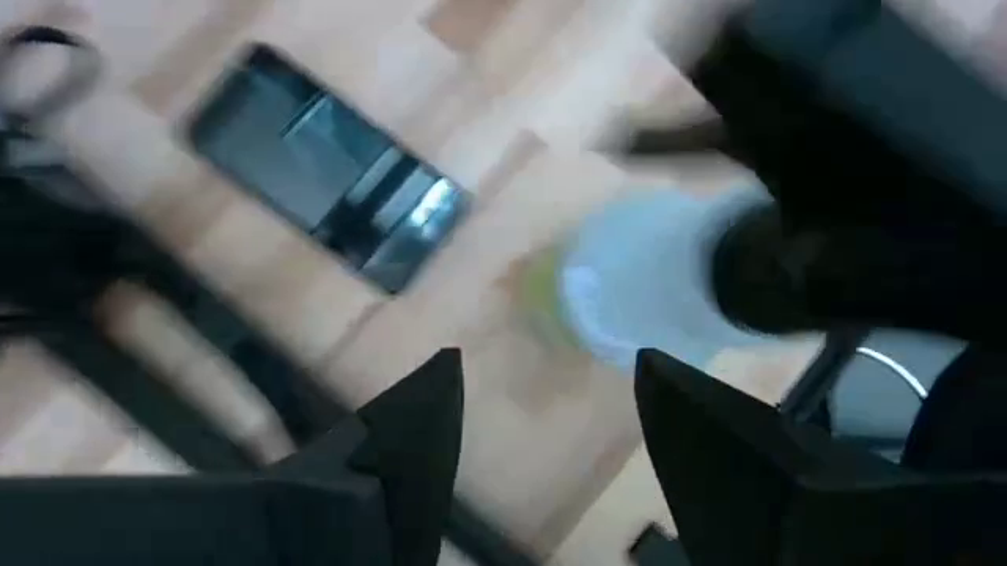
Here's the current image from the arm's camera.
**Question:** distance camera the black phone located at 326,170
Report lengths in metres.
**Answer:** 0.304 metres.

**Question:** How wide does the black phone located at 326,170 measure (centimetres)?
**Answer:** 7.8 centimetres.

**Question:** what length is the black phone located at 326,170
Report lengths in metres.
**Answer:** 0.155 metres.

